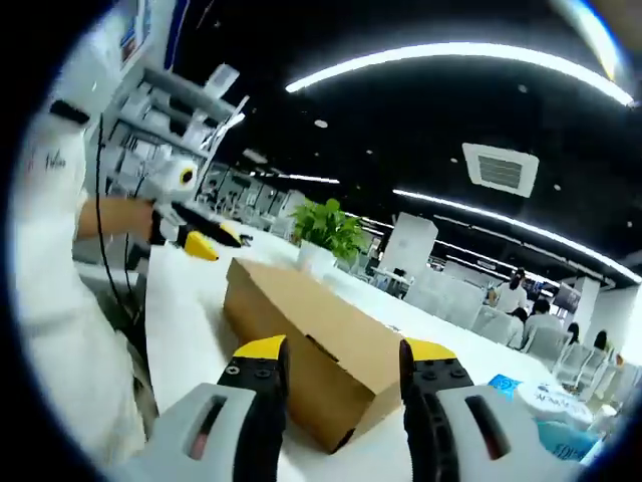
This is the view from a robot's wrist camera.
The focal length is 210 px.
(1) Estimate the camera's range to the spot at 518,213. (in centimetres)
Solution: about 273.4 centimetres
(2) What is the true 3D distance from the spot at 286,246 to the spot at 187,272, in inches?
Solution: about 42.8 inches
